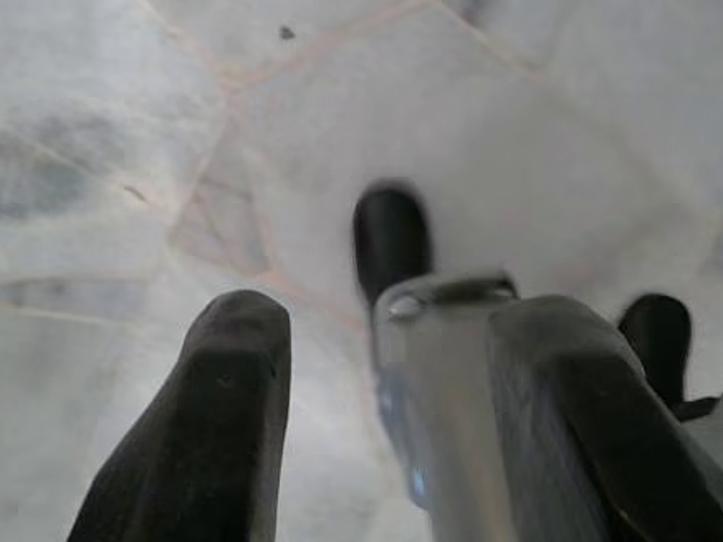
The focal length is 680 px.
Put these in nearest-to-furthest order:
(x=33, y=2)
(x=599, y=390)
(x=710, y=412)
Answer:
(x=599, y=390) → (x=710, y=412) → (x=33, y=2)

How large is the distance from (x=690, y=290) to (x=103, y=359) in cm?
57.0

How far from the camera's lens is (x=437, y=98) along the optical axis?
628 millimetres

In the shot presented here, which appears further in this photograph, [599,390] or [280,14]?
[280,14]

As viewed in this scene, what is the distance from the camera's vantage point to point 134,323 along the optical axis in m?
0.632

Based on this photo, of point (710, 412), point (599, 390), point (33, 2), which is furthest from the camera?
point (33, 2)

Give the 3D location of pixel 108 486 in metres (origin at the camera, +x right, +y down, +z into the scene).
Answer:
(-0.023, 0.020, 0.061)

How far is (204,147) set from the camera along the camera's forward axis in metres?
0.621

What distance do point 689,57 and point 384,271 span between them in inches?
13.94

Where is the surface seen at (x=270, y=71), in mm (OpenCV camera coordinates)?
(-83, -183, 618)

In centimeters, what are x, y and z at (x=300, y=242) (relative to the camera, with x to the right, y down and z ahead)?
(-5.7, -2.7, 63.2)

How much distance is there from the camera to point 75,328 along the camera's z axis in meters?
0.632

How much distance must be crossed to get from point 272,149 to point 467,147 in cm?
18.2

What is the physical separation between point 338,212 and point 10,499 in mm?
426

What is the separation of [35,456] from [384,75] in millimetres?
495

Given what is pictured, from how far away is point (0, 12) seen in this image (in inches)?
23.83

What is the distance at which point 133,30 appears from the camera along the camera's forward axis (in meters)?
0.610

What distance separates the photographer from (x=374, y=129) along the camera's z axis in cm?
62.7

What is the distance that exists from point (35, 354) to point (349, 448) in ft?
1.032

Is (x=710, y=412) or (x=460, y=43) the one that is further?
(x=460, y=43)

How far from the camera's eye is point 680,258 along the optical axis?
2.151ft

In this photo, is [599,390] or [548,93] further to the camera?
[548,93]

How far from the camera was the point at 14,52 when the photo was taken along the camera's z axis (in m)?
0.609
